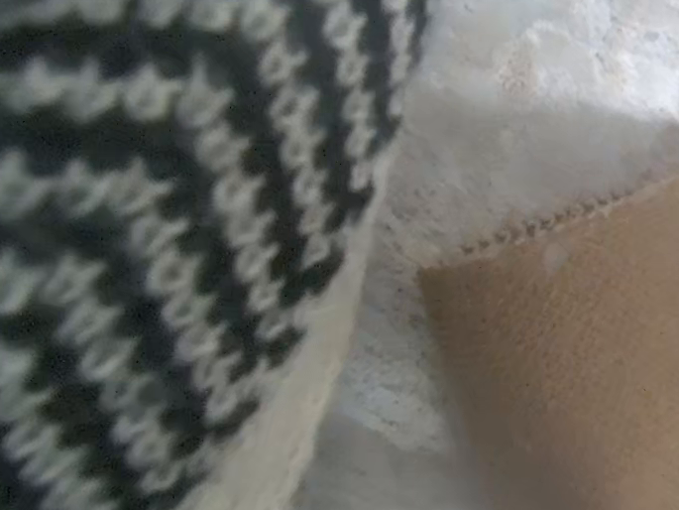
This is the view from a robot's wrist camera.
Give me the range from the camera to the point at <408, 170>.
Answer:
0.104 m
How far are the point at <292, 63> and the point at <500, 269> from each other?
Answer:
0.042 m
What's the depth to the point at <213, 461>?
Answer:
0.081 m
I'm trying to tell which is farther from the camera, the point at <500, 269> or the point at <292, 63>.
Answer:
the point at <500, 269>
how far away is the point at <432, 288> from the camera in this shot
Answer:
0.102 m
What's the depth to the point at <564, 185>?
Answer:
0.109 m
